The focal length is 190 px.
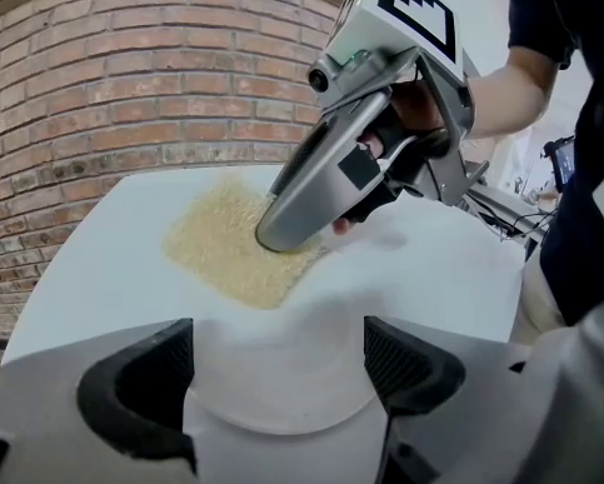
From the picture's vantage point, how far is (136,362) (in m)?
0.029

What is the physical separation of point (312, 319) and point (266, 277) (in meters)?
0.045

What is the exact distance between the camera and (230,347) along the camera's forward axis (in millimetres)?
105

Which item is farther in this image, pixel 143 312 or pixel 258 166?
pixel 258 166

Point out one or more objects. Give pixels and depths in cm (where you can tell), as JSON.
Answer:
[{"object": "brick wall", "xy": [70, 99]}, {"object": "sponge", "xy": [224, 247], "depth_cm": 11.7}, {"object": "plate", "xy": [280, 374], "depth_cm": 9.7}]

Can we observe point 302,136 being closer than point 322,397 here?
No

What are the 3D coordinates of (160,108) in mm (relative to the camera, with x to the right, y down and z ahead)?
(-329, -315, 310)

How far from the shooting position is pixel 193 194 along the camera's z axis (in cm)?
29.4

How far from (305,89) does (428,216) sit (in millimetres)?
475

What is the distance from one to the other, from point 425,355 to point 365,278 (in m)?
0.141

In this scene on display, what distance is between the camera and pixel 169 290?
0.426 ft

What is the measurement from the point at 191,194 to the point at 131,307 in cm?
23.9

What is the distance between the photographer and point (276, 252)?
12.7cm

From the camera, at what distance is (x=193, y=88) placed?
323 millimetres

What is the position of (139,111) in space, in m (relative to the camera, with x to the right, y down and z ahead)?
(-0.376, -0.302, 0.288)

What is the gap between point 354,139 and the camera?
0.098 meters

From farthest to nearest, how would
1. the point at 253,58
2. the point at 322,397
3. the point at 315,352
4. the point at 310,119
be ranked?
the point at 310,119
the point at 253,58
the point at 315,352
the point at 322,397

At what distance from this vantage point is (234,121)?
420 millimetres
